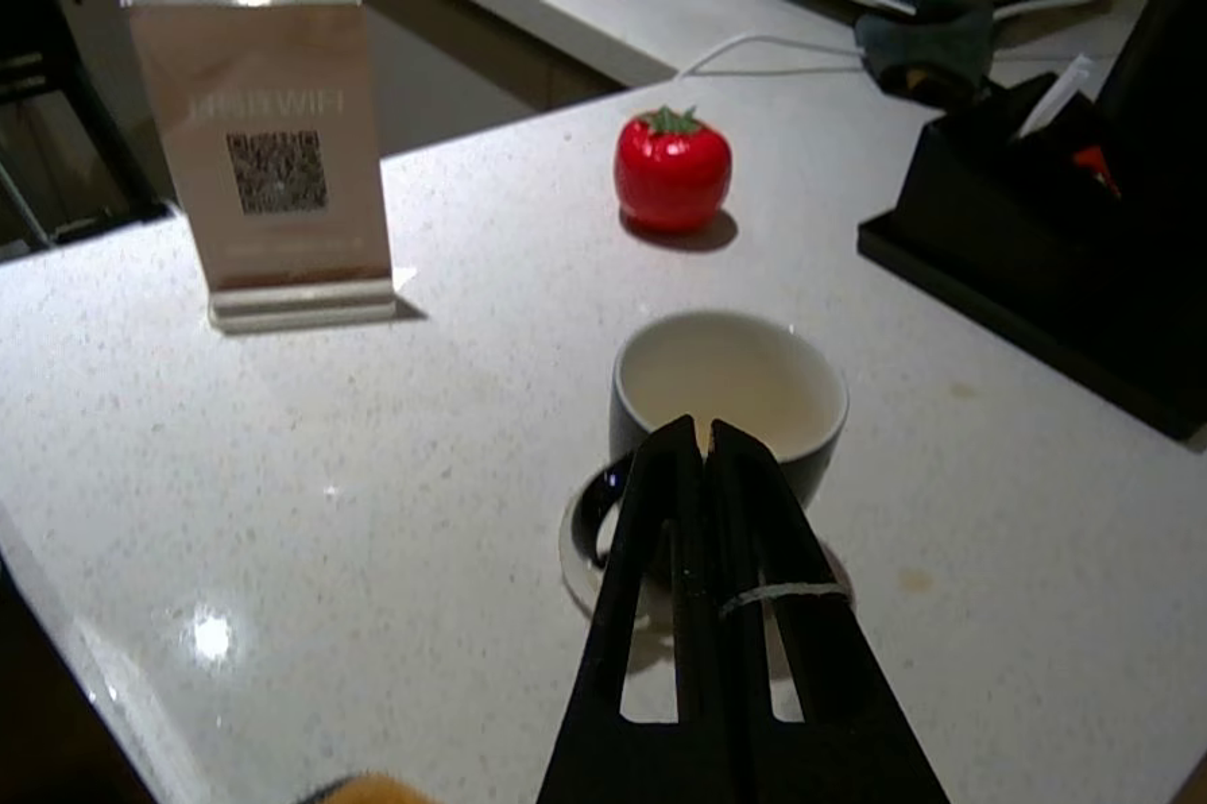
<question>need width of the QR sign
Roughly is fine.</question>
<answer>4 centimeters.</answer>
